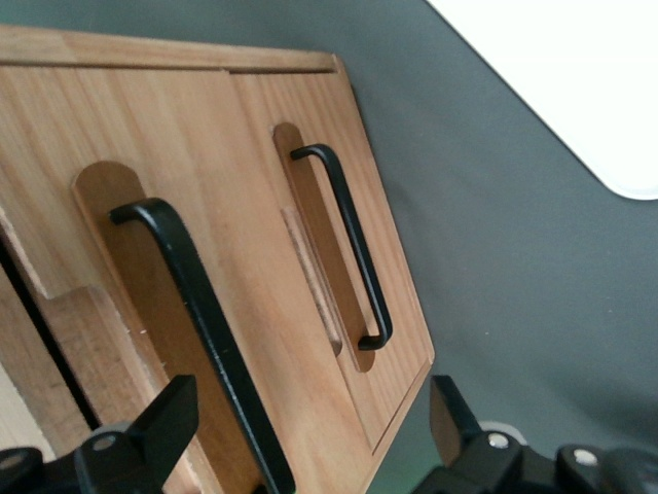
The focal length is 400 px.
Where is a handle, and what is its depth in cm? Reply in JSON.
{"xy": [160, 218], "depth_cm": 16.3}
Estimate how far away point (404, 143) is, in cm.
38.8
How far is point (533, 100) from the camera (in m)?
0.315
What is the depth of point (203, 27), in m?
0.457
